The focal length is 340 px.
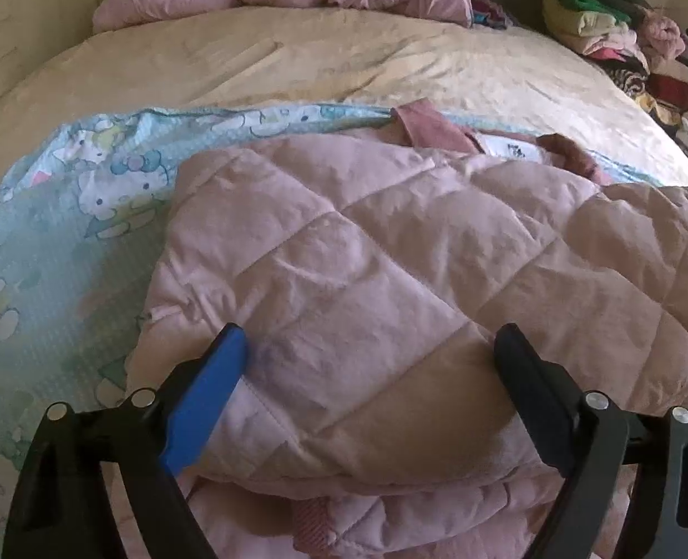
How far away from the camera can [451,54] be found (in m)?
0.574

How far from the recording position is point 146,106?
0.380 meters

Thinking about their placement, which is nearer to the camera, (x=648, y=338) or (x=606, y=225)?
(x=648, y=338)

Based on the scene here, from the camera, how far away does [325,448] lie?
0.100m

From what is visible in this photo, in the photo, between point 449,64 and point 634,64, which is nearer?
point 449,64

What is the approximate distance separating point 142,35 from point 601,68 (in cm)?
173.6

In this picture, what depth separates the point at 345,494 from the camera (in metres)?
0.100

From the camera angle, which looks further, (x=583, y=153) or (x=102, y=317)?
(x=583, y=153)

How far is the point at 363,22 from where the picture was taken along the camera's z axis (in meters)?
0.725

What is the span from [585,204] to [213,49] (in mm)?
696

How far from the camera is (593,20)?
2.729 feet

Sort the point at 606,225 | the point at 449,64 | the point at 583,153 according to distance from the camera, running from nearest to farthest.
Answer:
the point at 606,225 → the point at 583,153 → the point at 449,64

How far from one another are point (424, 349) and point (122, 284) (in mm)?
203

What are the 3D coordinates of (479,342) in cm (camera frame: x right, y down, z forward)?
(4.7, 2.3, 11.3)

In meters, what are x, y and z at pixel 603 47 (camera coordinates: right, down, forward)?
(1.095, -0.949, 0.868)

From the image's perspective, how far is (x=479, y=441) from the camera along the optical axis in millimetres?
94

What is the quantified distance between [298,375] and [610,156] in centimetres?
56.8

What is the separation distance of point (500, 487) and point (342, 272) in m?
0.105

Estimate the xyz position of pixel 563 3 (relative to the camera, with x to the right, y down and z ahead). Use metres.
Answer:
(1.021, -1.266, 0.947)

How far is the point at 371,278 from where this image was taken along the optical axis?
0.130 metres

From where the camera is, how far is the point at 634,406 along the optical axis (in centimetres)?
8.6

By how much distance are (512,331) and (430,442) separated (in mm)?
45

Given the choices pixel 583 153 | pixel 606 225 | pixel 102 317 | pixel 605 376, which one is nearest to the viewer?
pixel 605 376
